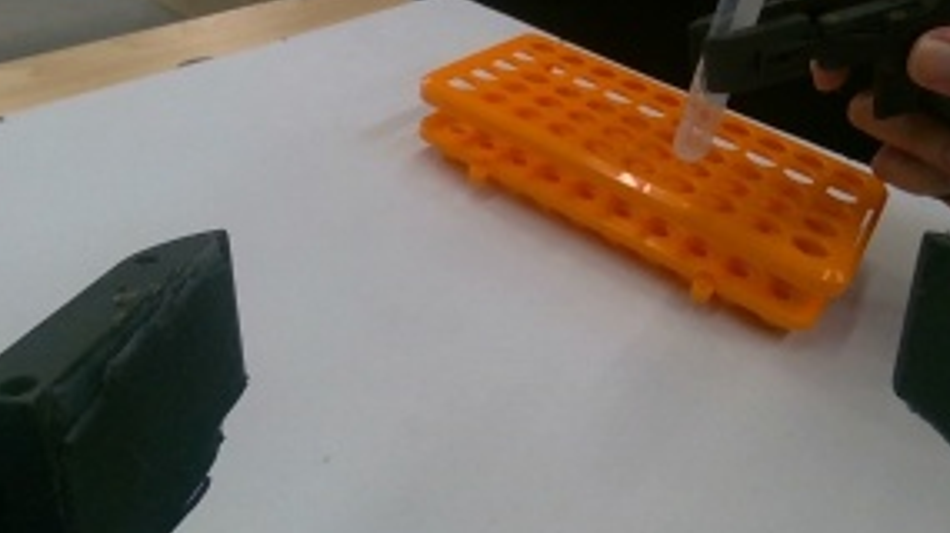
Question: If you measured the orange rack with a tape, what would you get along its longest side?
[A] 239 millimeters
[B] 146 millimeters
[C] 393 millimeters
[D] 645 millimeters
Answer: [A]

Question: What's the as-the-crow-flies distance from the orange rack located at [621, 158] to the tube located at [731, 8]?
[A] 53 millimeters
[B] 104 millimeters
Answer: [B]

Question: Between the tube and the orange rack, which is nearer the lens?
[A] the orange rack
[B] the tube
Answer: [B]

